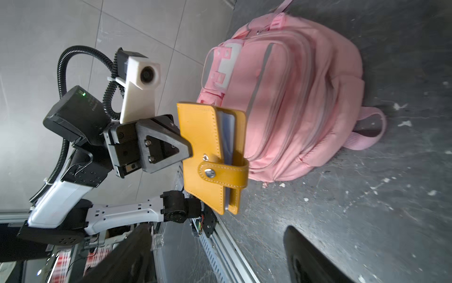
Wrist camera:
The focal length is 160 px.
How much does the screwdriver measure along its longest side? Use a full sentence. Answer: I don't see the screwdriver anywhere in the frame.
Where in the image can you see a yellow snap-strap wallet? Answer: (205, 151)
